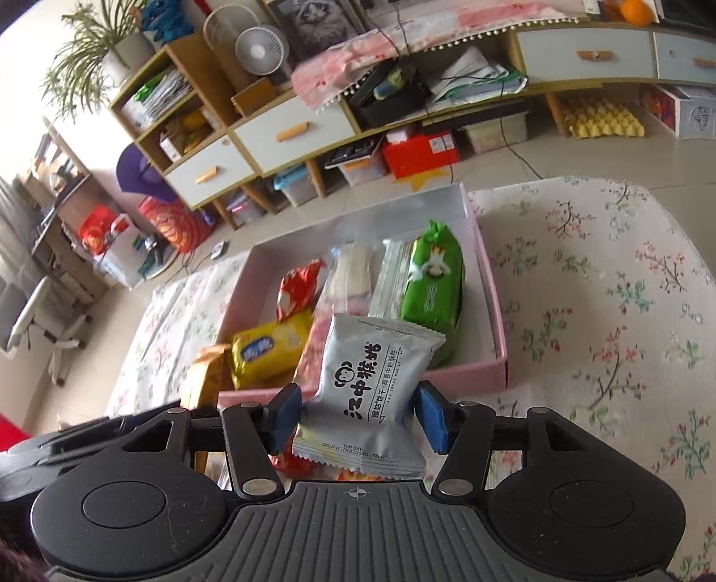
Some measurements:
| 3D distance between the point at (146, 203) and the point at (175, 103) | 57.8 cm. |
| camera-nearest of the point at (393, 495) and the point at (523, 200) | The point at (393, 495). |
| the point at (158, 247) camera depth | 153.3 cm. |
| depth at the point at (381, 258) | 33.1 cm. |
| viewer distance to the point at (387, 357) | 13.8 cm. |
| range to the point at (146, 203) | 124.9 cm. |
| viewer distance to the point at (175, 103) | 84.1 cm. |
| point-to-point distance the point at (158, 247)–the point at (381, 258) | 164.8 cm. |
